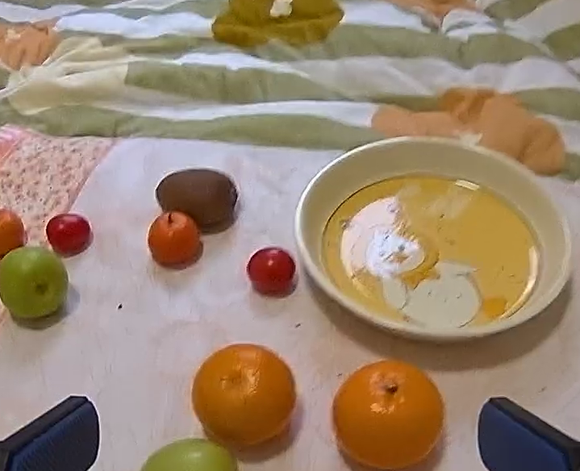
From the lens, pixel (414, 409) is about 30.3 centimeters away.
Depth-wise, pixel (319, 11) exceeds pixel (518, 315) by 68.8 centimeters.
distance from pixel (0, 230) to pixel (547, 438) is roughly 45.9 centimeters
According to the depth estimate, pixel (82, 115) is 96.6 centimeters from the camera.
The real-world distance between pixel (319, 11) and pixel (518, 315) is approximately 82.9 centimeters.
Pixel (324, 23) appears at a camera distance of 101.5 centimeters.
